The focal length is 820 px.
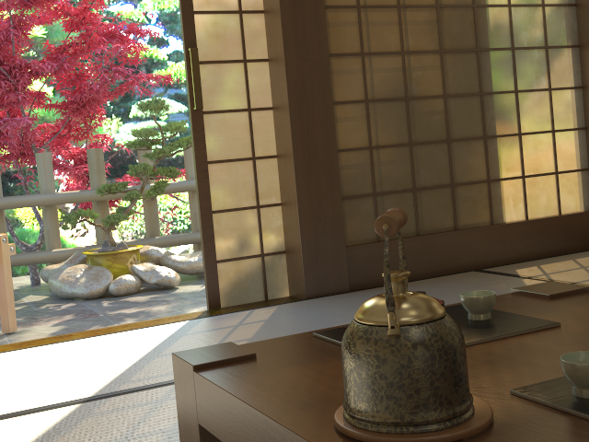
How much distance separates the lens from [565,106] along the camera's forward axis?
495 cm

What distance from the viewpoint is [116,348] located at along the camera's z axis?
3335 mm

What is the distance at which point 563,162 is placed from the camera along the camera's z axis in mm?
4954

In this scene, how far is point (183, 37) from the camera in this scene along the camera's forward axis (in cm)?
397

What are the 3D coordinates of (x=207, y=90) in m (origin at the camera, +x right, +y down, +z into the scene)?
(-0.44, -0.65, 4.05)

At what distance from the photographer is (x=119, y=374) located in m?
2.92

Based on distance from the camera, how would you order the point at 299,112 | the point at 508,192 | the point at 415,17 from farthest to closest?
the point at 508,192, the point at 415,17, the point at 299,112

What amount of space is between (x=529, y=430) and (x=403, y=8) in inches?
143

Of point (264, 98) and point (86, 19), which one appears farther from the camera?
point (86, 19)

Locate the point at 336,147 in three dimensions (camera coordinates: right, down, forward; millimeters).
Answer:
(213, -373, 4154)

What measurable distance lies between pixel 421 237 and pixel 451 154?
51cm

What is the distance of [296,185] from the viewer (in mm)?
4062

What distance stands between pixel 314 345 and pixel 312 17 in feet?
8.96

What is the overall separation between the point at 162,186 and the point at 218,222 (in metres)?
1.97

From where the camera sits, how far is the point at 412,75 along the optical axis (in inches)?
176

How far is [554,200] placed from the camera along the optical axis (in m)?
4.93

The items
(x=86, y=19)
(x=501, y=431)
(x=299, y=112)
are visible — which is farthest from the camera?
(x=86, y=19)

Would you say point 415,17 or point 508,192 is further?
point 508,192

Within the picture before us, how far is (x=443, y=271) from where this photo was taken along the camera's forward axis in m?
4.53

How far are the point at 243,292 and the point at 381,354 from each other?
313cm

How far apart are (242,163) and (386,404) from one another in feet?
10.3

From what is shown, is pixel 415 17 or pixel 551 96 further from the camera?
pixel 551 96

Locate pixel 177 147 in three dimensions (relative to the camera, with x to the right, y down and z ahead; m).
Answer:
(-0.85, -0.53, 5.84)
